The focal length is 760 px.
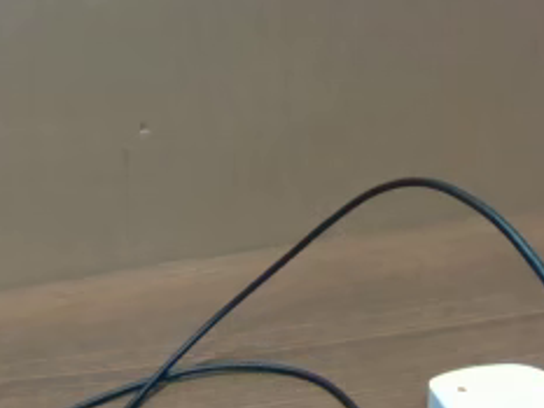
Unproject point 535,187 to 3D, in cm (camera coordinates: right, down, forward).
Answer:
(21.2, -1.1, 66.4)

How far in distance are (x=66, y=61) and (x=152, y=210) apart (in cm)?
13.4

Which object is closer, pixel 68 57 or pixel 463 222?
pixel 68 57

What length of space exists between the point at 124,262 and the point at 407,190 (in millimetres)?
237

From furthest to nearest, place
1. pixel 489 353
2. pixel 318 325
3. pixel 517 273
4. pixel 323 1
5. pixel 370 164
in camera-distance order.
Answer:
pixel 370 164
pixel 323 1
pixel 517 273
pixel 318 325
pixel 489 353

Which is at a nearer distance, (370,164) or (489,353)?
(489,353)

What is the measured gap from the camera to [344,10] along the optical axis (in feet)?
1.942

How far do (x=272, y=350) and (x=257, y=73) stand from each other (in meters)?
0.223

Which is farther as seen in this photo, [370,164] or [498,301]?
[370,164]

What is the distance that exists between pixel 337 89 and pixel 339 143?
0.138ft

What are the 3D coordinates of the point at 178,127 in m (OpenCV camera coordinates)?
(-0.074, -0.059, 0.596)

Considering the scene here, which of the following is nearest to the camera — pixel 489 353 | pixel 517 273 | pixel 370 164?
pixel 489 353

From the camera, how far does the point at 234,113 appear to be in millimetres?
601

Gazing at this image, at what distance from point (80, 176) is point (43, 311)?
0.112m

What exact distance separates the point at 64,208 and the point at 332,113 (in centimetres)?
22.5

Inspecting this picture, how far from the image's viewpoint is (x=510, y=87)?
2.080 ft

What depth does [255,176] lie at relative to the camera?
61.8cm

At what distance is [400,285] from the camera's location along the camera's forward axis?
1.810 ft

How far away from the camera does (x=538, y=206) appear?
663mm

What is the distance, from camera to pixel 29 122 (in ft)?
1.883

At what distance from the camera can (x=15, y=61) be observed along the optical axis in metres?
0.560

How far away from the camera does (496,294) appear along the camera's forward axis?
52.5cm

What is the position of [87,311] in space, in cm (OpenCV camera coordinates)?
(-13.9, 8.1, 55.4)
